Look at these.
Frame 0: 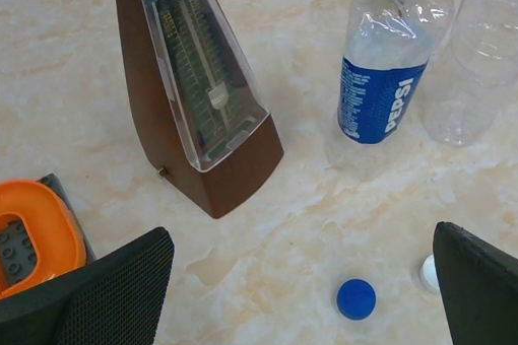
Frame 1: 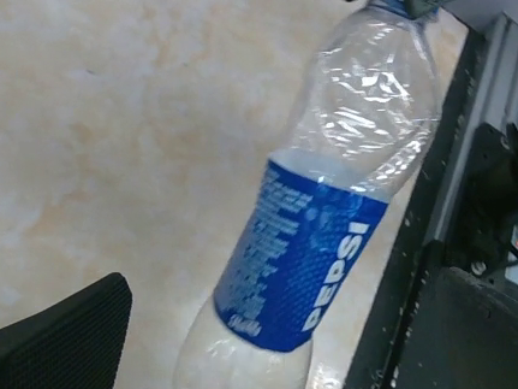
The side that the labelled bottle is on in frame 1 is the right.
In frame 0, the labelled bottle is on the right.
